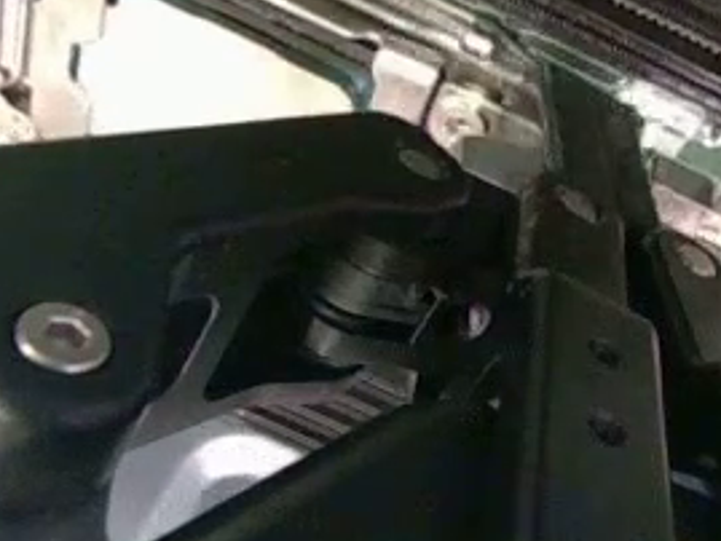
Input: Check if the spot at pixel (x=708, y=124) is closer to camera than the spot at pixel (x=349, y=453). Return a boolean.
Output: false
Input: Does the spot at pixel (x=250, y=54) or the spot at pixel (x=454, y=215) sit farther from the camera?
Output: The spot at pixel (x=250, y=54) is farther.
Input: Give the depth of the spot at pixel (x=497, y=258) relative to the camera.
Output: The camera is 122 millimeters from the spot at pixel (x=497, y=258).
